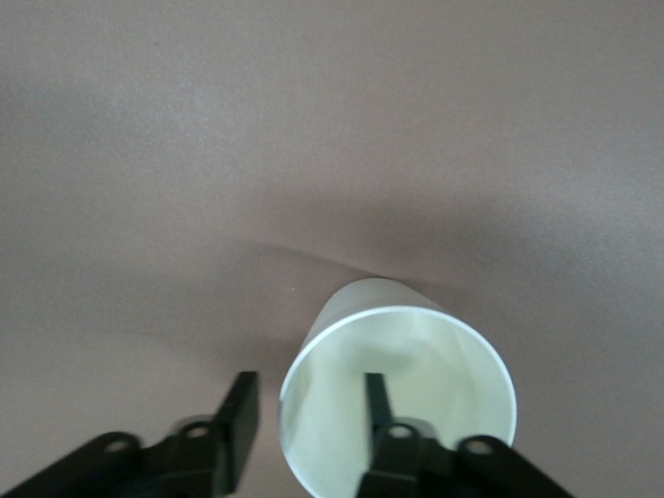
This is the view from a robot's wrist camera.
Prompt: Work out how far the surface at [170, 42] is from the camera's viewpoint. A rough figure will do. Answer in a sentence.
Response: Along the camera's viewing axis, the surface at [170, 42] is 20 centimetres out.

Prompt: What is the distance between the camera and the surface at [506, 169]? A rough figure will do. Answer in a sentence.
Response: The surface at [506, 169] is at a depth of 21 centimetres.

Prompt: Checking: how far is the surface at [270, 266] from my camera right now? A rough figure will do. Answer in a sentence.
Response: The surface at [270, 266] has a depth from the camera of 22 centimetres.

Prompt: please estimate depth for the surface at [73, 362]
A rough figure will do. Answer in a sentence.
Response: From the viewpoint of this photo, the surface at [73, 362] is 22 centimetres away.

